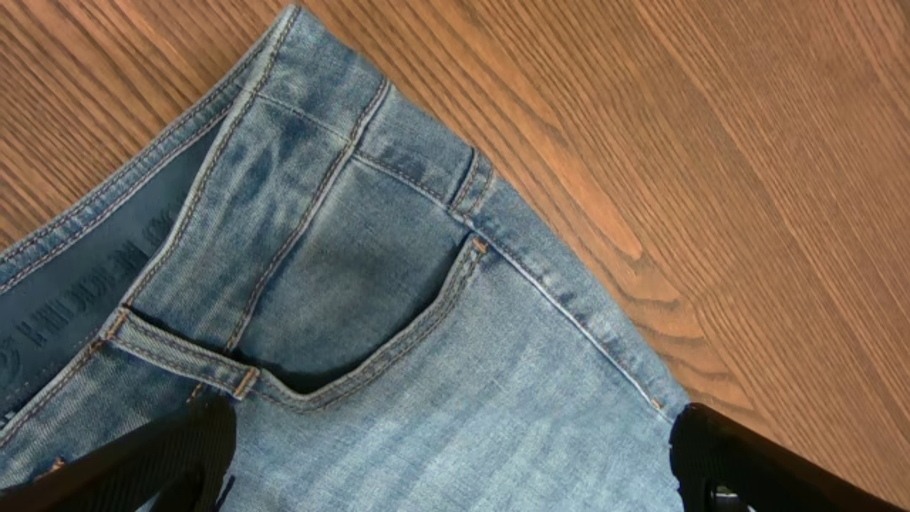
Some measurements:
How far do the arm's fingertips sit from the denim seen at column 307, row 268? Give it in centimetres. Digits only. Answer: 12.8
